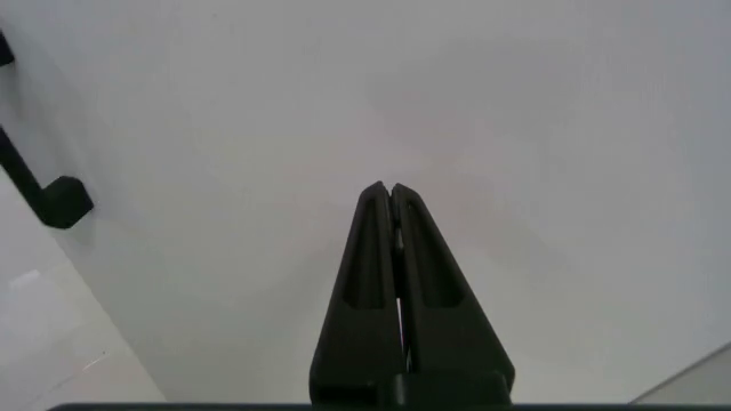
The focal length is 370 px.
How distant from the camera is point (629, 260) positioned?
0.20 metres

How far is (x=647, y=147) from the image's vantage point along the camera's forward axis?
0.17 meters

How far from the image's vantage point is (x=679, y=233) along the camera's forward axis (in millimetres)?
178

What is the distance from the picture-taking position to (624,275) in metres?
0.21

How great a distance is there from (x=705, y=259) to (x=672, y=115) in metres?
0.07

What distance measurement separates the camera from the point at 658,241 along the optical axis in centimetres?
18.5

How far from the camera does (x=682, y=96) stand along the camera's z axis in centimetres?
15.7

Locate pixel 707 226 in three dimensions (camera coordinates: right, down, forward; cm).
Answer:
(15.7, 0.7, 17.1)

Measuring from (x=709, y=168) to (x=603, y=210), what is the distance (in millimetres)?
47

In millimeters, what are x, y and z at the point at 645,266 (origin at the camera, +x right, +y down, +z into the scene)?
(147, 30, 195)

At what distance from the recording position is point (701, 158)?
160 millimetres

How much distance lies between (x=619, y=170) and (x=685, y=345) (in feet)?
0.35

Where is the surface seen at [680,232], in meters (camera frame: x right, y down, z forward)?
(0.150, 0.011, 0.177)

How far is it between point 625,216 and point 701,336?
7.7 centimetres

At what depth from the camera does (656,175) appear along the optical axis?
0.17 meters

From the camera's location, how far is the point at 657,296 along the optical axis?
199 mm

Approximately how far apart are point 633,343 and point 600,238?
71 mm
